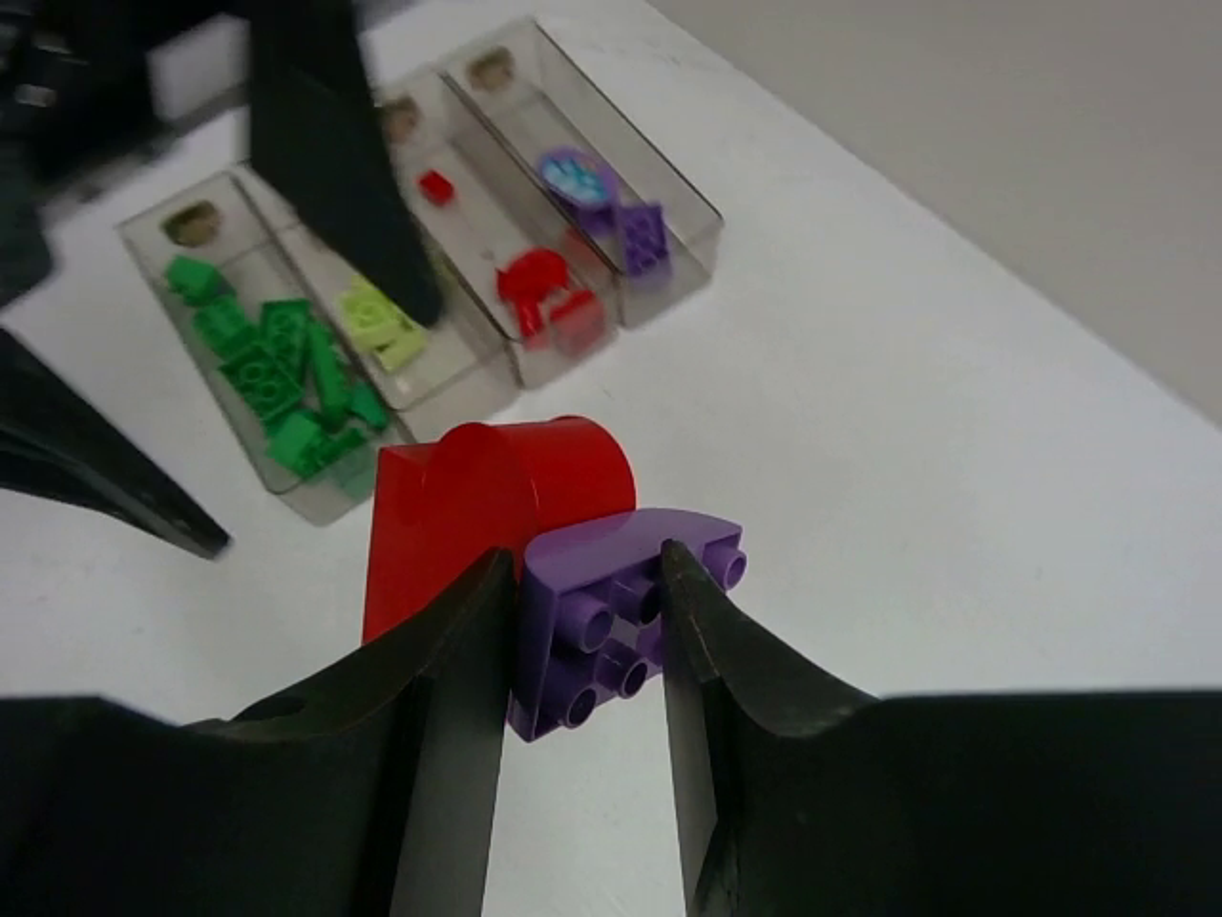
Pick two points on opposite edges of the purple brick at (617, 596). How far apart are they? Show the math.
Real size ≈ 3.5 cm
Endpoints: (597, 519), (641, 685)
Apparent size = √((641 - 597)² + (685 - 519)²) = 172 px
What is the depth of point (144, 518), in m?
0.170
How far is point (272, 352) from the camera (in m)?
0.494
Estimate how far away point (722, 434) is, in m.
0.479
